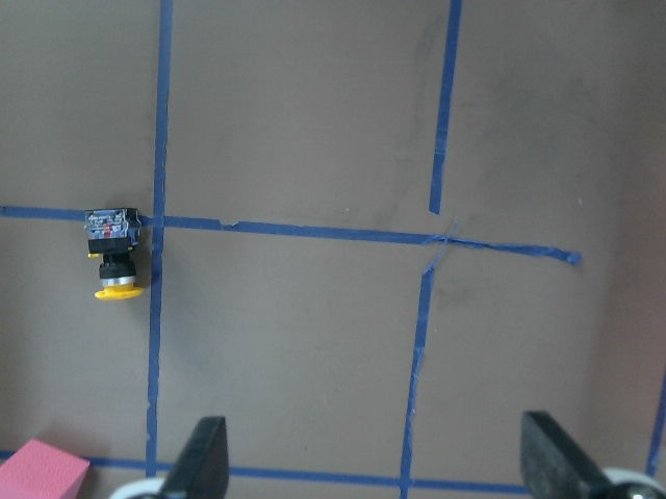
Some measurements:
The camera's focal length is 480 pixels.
three-part end effector move to the pink cube ... 27.4 cm to the left, 16.5 cm down and 24.5 cm forward
